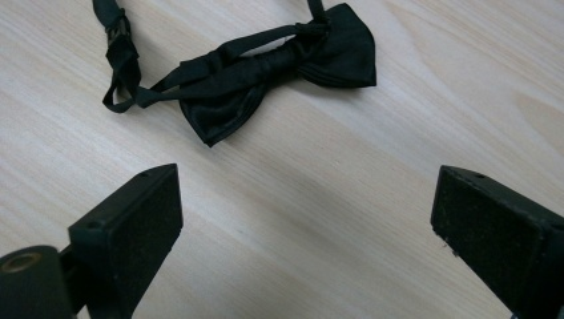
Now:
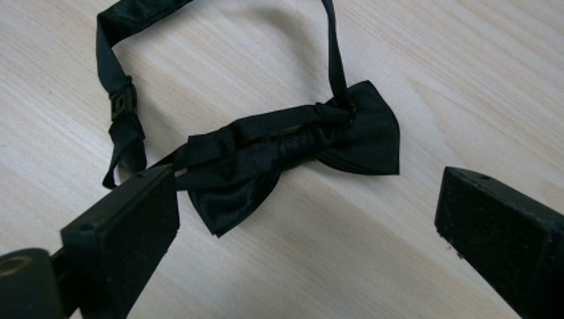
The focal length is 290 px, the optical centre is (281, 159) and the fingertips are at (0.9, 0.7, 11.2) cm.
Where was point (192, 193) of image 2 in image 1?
[183, 105]
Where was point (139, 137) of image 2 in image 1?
[133, 55]
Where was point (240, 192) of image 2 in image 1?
[229, 105]
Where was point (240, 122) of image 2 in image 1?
[226, 46]
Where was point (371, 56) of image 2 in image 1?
out of view
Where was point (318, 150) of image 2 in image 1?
[299, 65]
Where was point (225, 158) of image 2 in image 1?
[213, 76]
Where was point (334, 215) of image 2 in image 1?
[318, 131]
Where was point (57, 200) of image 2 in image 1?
[63, 127]
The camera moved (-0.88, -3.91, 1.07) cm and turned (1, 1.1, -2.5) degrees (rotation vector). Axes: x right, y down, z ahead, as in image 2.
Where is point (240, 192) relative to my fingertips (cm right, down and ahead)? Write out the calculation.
Match in image 1: (229, 105)
Lens distortion: small
Without the rotation = (229, 105) rotated by (-1, -1.1, 2.5) degrees = (226, 108)
Shift in y = 108 - 192 = -84 px
Pixels from centre = 108 - 159 = -51 px
Depth = (focal length * move down - pixels from centre * move ahead) / shift = (290 * (-3.91) - (-51) * 1.07) / (-84) = (-1133.9 - (-54.57)) / (-84) = -1079.33 / (-84) = 12.8 cm
Right of the camera = (x - centre x) * depth / focal length = (240 - 281) * 12.8 / 290 = -1.8 cm
Down from the camera = (y - centre y) * depth / focal length = (192 - 159) * 12.8 / 290 = 1.5 cm
From the fingertips = (right, down, depth) - fingertips = (-1.8, 1.5, 12.8) - (0.9, 0.7, 11.2) = (-2.7, 0.8, 1.6) cm
Is that point where the fingertips would close? maybe
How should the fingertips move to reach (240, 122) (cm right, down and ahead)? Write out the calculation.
Match in image 1: (226, 46)
Lens distortion: small
Without the rotation = (226, 46) rotated by (-1, -1.1, 2.5) degrees = (225, 49)
Shift in y = 49 - 122 = -73 px
Pixels from centre = 49 - 159 = -110 px
Depth = (focal length * move down - pixels from centre * move ahead) / shift = (290 * (-3.91) - (-110) * 1.07) / (-73) = (-1133.9 - (-117.7)) / (-73) = -1016.2 / (-73) = 13.9 cm
Right of the camera = (x - centre x) * depth / focal length = (240 - 281) * 13.9 / 290 = -2.0 cm
Down from the camera = (y - centre y) * depth / focal length = (122 - 159) * 13.9 / 290 = -1.8 cm
From the fingertips = (right, down, depth) - fingertips = (-2.0, -1.8, 13.9) - (0.9, 0.7, 11.2) = (-2.9, -2.5, 2.7) cm
Is that point where the fingertips would close? no
